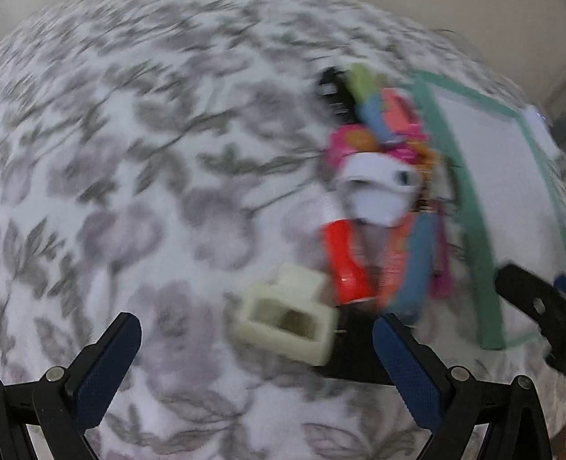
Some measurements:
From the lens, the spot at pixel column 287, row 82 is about 239 millimeters away.
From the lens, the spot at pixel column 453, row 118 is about 268 millimeters away.
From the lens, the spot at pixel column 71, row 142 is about 181 millimeters away.
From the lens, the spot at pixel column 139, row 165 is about 183 millimeters away.
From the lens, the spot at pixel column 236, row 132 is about 207 millimeters away.
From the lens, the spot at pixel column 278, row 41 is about 266 millimeters away.
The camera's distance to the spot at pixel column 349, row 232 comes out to 169 millimeters.
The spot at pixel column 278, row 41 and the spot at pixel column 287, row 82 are 81 millimeters apart.
